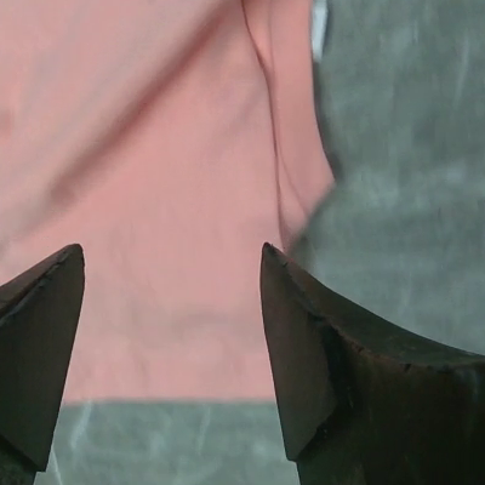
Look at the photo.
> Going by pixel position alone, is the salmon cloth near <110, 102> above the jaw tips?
Yes.
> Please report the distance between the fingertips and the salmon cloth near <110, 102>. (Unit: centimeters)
The fingertips are 14.6 centimeters from the salmon cloth near <110, 102>.
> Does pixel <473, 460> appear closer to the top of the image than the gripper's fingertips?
No.
